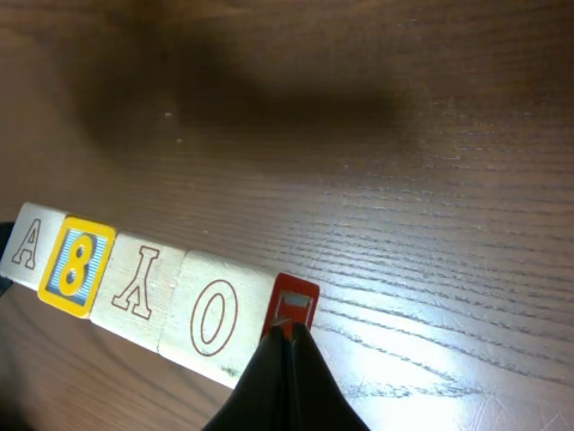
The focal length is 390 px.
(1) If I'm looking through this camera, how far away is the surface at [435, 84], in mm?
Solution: Around 168 millimetres.
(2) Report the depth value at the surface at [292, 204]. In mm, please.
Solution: Approximately 209 millimetres.
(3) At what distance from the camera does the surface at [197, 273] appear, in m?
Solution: Estimated at 0.113 metres.
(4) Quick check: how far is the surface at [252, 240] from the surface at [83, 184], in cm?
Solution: It comes to 14.9 centimetres.
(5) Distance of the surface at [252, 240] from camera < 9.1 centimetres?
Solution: No
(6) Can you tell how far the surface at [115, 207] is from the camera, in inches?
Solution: About 10.7 inches from the camera.
